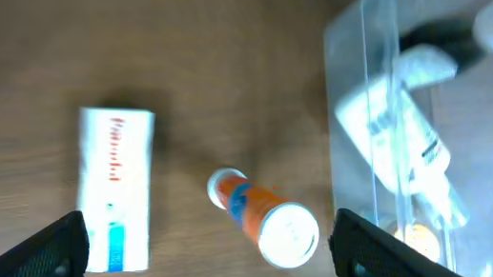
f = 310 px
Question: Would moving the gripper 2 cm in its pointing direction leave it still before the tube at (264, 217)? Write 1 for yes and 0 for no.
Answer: 1

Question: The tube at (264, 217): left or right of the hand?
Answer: right

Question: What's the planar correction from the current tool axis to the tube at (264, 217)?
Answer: right by 2.4 cm; down by 2.8 cm

